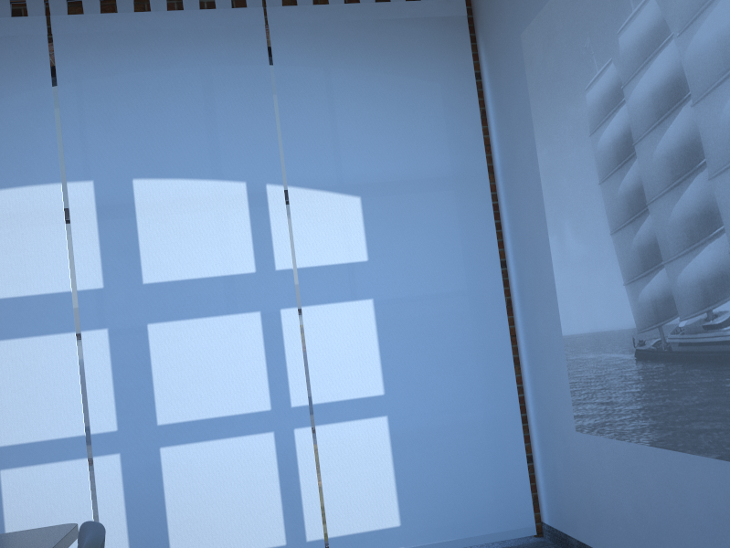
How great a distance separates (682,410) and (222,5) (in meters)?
3.77

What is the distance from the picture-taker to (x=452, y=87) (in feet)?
18.0

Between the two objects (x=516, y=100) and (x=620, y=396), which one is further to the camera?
(x=516, y=100)

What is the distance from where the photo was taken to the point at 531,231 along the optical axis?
497 centimetres

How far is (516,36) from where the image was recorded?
4.88 m

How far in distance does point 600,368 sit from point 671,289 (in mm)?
879

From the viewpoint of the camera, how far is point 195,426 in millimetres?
4989

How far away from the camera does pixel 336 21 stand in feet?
17.8

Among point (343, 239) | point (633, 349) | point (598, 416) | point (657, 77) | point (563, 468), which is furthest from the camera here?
point (343, 239)

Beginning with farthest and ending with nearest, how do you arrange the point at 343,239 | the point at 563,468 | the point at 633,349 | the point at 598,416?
the point at 343,239 → the point at 563,468 → the point at 598,416 → the point at 633,349

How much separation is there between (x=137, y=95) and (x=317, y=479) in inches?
110

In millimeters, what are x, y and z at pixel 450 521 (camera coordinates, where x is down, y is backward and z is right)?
(1591, -5150, 551)

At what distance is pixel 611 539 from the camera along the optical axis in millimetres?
4260

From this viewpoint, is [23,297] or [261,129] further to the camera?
[261,129]

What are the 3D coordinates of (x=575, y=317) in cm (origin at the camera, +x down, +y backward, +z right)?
(24, -445, 116)

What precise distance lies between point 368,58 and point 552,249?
1.83m

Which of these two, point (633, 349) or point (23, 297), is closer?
point (633, 349)

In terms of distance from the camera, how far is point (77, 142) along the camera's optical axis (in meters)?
5.08

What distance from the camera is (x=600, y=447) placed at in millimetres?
4284

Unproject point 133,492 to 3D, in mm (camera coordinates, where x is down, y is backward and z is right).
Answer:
(1315, -4890, -1387)

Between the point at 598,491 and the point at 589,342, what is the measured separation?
828 millimetres

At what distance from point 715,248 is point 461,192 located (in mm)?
2481

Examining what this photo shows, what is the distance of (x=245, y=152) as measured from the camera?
523cm
